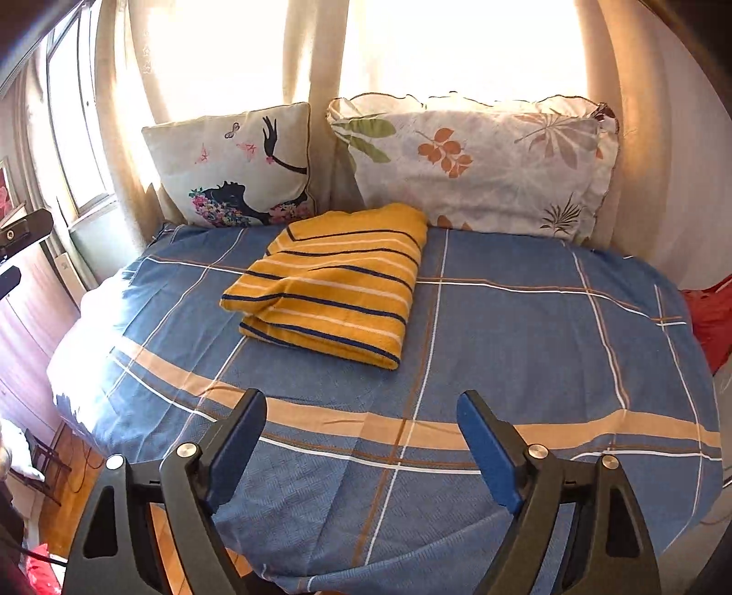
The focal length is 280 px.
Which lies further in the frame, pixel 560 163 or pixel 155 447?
pixel 560 163

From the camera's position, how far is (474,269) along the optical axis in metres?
0.36

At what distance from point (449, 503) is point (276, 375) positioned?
19.8 cm

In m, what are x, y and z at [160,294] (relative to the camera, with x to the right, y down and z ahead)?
(-0.359, -0.037, 0.413)

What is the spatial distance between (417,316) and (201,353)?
261 millimetres

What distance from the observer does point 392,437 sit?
0.21 meters

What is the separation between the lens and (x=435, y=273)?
361 millimetres

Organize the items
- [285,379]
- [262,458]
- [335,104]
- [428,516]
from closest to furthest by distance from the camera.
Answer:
[428,516], [262,458], [285,379], [335,104]

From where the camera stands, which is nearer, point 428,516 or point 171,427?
point 428,516

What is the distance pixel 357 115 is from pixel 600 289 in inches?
17.54

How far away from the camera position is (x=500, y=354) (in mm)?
258

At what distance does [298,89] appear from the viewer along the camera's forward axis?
355mm

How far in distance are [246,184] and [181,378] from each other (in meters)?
0.35

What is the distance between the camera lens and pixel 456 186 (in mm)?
392

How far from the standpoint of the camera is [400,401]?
0.24m

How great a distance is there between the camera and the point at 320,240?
35.8 cm

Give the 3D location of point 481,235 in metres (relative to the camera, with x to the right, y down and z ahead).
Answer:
(0.194, -0.129, 0.420)

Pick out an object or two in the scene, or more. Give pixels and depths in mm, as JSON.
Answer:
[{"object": "blue checked bedspread", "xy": [526, 348], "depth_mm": 257}, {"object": "black silhouette", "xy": [235, 195], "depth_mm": 463}]
